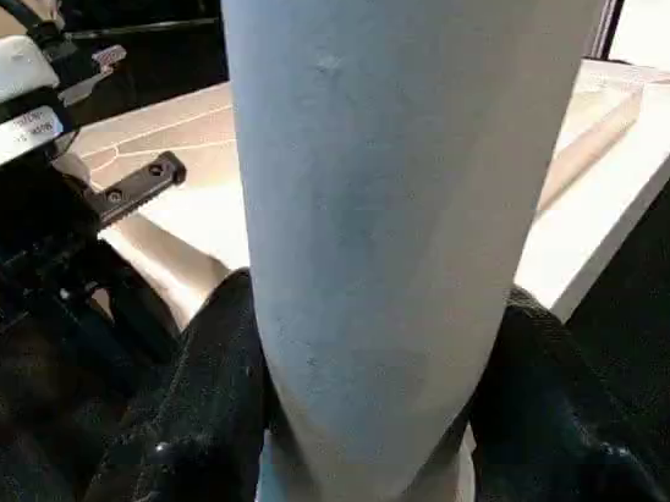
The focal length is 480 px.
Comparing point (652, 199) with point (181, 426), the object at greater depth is point (652, 199).
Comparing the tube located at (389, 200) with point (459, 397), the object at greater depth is point (459, 397).
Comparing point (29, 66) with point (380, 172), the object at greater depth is point (29, 66).
